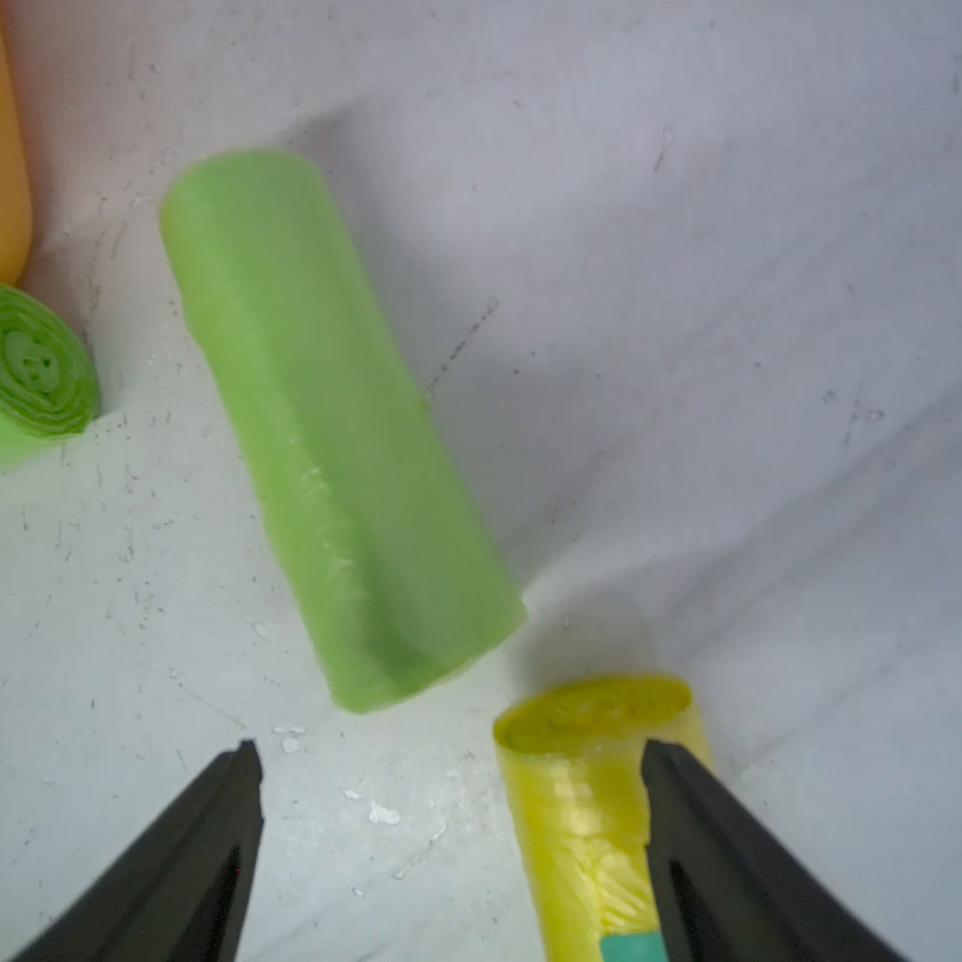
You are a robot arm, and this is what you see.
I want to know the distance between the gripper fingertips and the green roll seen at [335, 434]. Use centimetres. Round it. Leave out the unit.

7

